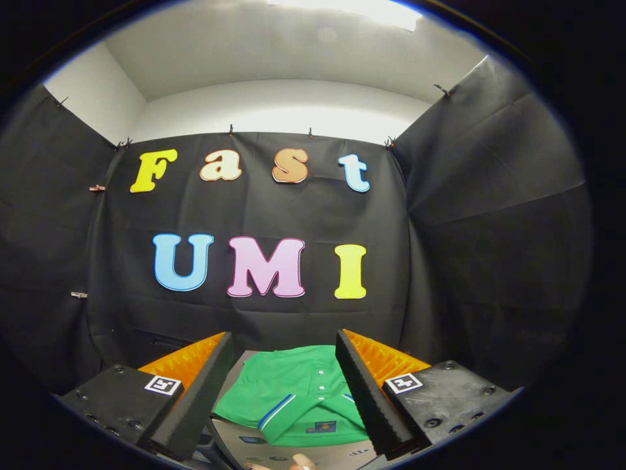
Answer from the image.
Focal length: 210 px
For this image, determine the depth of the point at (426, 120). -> 83.6 cm
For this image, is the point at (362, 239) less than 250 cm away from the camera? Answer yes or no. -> yes
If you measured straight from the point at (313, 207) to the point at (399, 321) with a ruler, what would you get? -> 78.6 cm
